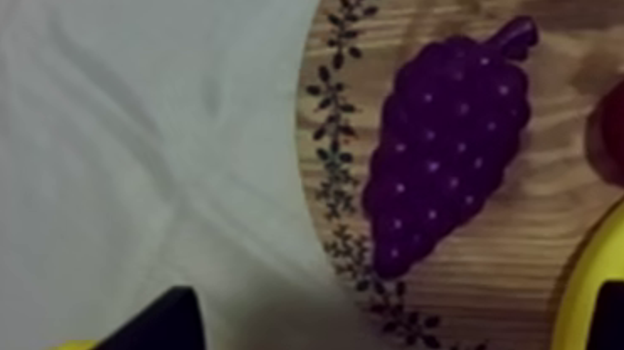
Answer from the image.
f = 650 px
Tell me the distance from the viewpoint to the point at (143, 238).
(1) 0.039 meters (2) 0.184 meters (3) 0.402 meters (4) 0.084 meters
(3)
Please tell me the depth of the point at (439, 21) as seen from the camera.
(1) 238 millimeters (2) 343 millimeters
(2)
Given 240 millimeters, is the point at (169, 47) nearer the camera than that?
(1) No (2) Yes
(1)
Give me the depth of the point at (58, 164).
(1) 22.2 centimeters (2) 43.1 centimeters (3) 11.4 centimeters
(2)
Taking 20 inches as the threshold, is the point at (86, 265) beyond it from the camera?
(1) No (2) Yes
(1)
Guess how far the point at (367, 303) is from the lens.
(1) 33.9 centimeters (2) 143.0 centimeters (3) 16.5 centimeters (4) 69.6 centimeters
(1)
